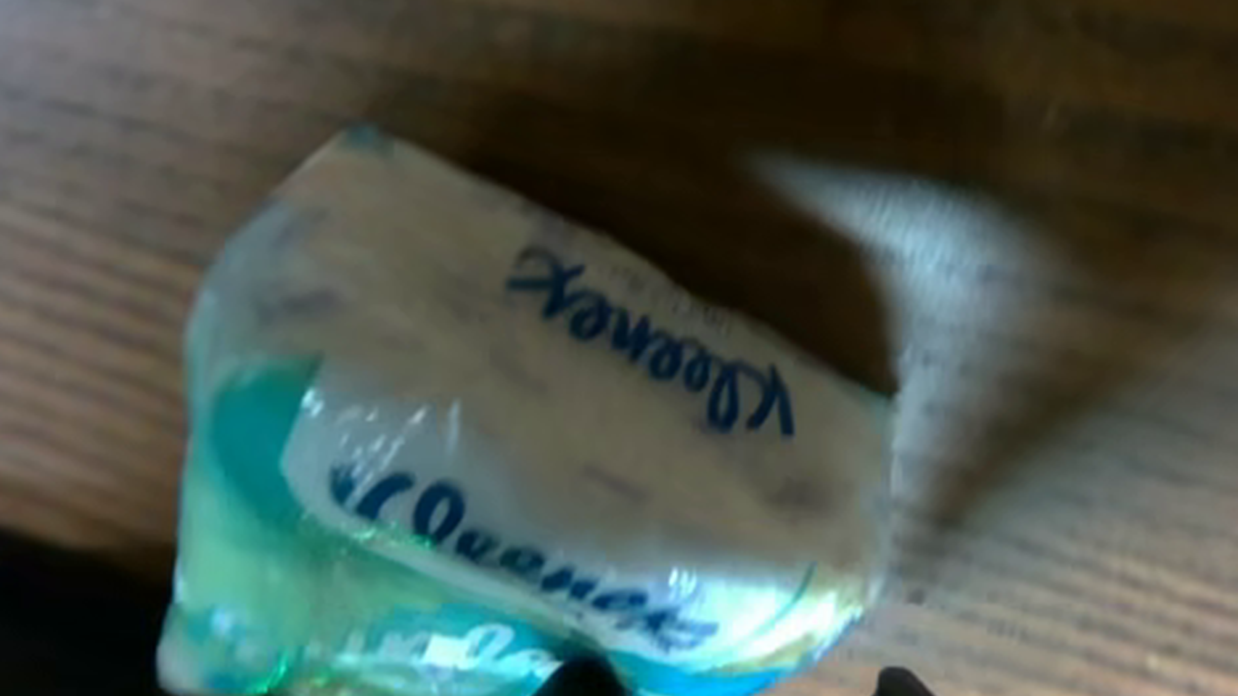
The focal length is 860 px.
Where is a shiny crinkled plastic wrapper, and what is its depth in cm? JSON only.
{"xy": [530, 469], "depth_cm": 6.6}
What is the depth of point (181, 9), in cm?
6.8
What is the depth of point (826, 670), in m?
0.122
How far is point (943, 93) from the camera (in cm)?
6.0
